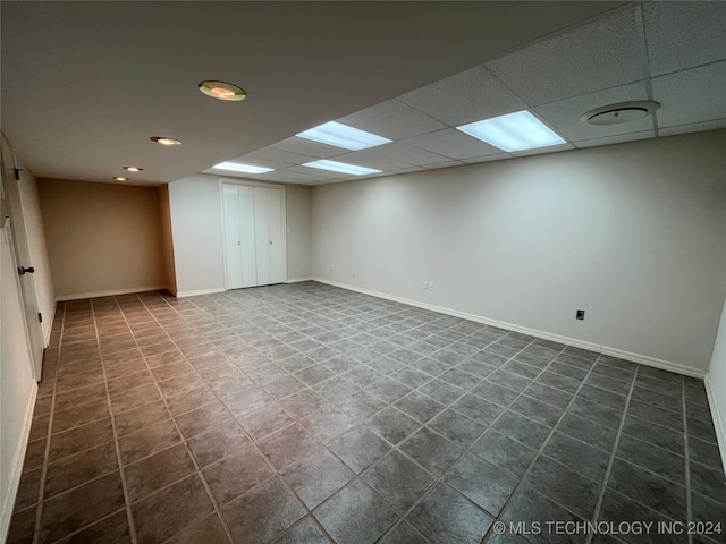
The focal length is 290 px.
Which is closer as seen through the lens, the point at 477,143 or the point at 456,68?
the point at 456,68

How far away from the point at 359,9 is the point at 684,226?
3.64 meters

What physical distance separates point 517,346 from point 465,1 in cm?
354

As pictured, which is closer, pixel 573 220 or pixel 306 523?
pixel 306 523

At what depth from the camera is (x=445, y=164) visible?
168 inches

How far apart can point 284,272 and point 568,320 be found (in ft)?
18.5

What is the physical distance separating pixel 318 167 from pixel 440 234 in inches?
87.1

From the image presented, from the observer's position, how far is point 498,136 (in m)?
2.98

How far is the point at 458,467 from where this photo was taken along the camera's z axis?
1.78 metres

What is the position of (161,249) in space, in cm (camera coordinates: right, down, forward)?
(-424, -47, 618)

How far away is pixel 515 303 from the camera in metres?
4.00

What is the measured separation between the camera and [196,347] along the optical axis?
11.1 feet

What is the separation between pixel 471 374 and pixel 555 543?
5.05 feet

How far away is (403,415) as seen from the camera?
88.8 inches

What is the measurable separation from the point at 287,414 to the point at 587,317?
11.3 ft

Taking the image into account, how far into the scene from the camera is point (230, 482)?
5.42 feet

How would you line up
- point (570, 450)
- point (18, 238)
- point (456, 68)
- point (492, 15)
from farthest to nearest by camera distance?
point (18, 238), point (570, 450), point (456, 68), point (492, 15)

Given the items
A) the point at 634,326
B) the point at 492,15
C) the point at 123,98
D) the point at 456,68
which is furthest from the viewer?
the point at 634,326

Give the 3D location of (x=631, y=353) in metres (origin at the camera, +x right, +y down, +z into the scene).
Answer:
(2.91, 0.88, 3.18)

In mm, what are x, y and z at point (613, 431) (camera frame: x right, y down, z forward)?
(1803, 1149, 2117)

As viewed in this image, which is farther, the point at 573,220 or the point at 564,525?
the point at 573,220

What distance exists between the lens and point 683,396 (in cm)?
254

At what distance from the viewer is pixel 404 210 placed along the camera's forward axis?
5227 mm
